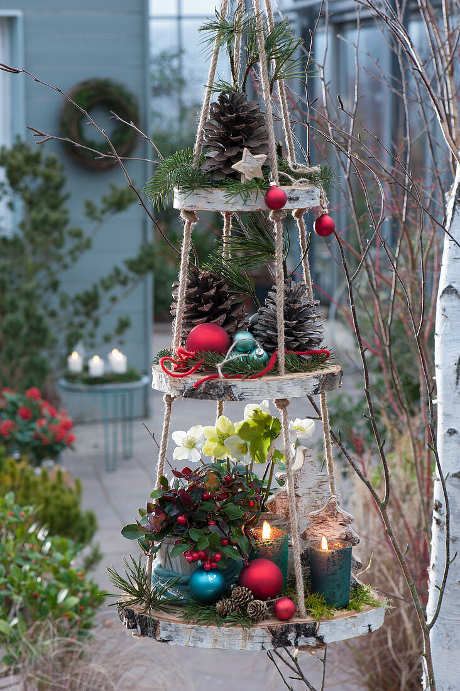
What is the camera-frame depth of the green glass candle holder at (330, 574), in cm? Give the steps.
Edge pixels: (331, 540), (331, 606)
True size parallel to the image plane ≈ 9.5 cm
Size in pixels = 606 - 540 = 66 px
Focal length ≈ 2690 px
Distance from the camera = focal length × true size / size in pixels = 2690 × 9.5 / 66 = 387.2 cm
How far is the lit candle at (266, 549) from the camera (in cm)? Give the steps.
Edge pixels: (284, 529), (283, 587)
True size parallel to the image plane ≈ 8.4 cm
Size in pixels = √((284 - 283)² + (587 - 529)²) = 58 px
Distance from the camera = focal length × true size / size in pixels = 2690 × 8.4 / 58 = 389.6 cm
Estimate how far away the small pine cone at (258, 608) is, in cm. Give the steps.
Edge pixels: (246, 610), (267, 610)
True size parallel to the image plane ≈ 3.0 cm
Size in pixels = 267 - 246 = 21 px
Distance from the camera = focal length × true size / size in pixels = 2690 × 3.0 / 21 = 384.3 cm
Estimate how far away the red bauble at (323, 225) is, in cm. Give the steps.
Edge pixels: (324, 214), (324, 236)
True size parallel to the image plane ≈ 3.3 cm
Size in pixels = 236 - 214 = 22 px
Distance from the camera = focal length × true size / size in pixels = 2690 × 3.3 / 22 = 403.5 cm
